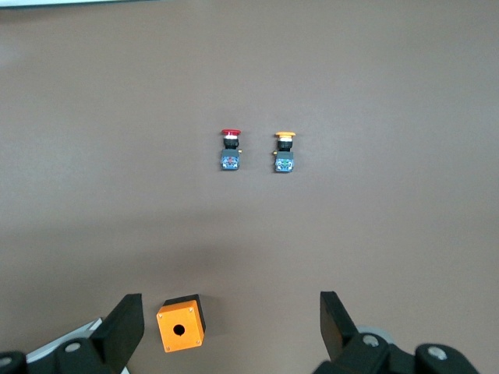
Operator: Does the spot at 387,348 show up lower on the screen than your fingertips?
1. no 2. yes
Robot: 2. yes
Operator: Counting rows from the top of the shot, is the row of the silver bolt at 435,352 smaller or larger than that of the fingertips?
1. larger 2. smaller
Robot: 1. larger
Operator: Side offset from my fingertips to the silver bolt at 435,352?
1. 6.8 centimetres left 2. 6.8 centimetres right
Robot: 2. 6.8 centimetres right
